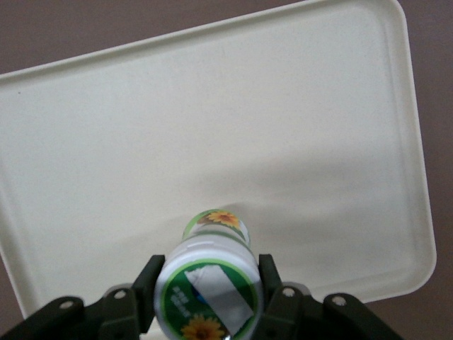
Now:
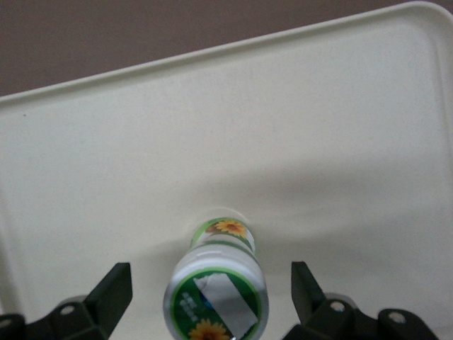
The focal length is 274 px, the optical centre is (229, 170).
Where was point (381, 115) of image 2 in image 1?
[338, 88]
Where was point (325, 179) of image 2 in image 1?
[291, 146]
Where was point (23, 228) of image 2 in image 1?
[23, 195]
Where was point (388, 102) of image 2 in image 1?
[344, 77]
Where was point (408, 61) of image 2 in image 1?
[360, 41]
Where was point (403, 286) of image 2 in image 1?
[358, 238]
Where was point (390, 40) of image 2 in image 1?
[345, 22]
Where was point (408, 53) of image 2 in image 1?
[360, 33]
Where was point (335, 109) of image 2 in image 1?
[298, 84]
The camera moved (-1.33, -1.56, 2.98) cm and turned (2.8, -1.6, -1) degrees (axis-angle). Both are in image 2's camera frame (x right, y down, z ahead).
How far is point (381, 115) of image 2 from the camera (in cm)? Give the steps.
In image 1: (338, 88)
Lens distortion: small
Corrected for the turn = (338, 88) rotated by (-2.8, 1.6, 1) degrees = (347, 103)
Disparity in x = 347 - 381 = -34 px
Pixels from centre = 347 - 229 = 118 px
Depth = (focal length * move right - pixels from centre * move ahead) / disparity = (274 * (-1.33) - 118 * 2.98) / (-34) = (-364.42 - 351.64) / (-34) = -716.06 / (-34) = 21.1 cm
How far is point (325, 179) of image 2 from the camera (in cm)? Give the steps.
In image 1: (291, 146)
Lens distortion: small
Corrected for the turn = (291, 146) rotated by (-2.8, 1.6, 1) degrees = (299, 160)
Disparity in x = 299 - 325 = -26 px
Pixels from centre = 299 - 229 = 70 px
Depth = (focal length * move right - pixels from centre * move ahead) / disparity = (274 * (-1.33) - 70 * 2.98) / (-26) = (-364.42 - 208.6) / (-26) = -573.02 / (-26) = 22.0 cm
